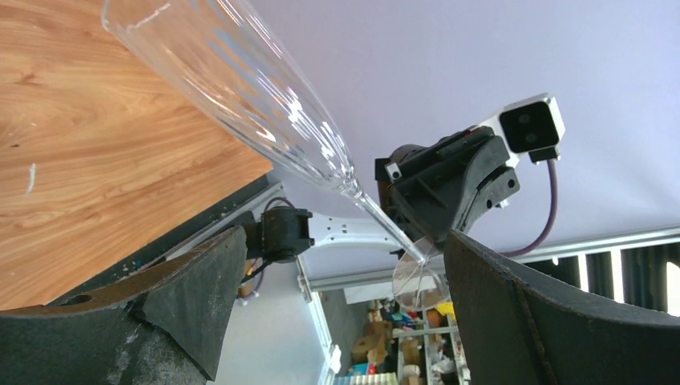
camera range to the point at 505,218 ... 82.4 centimeters
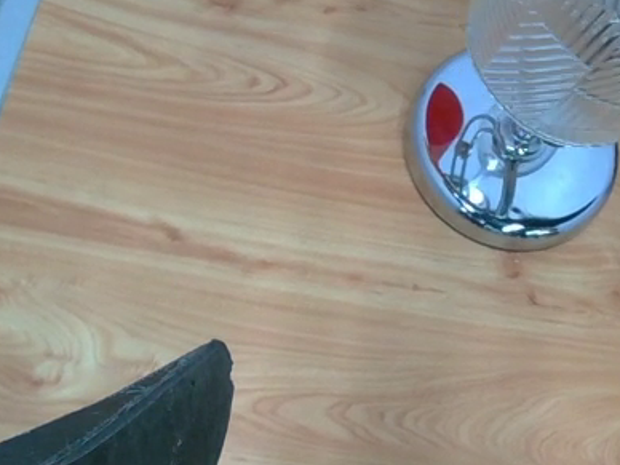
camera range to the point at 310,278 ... 42.5 centimeters
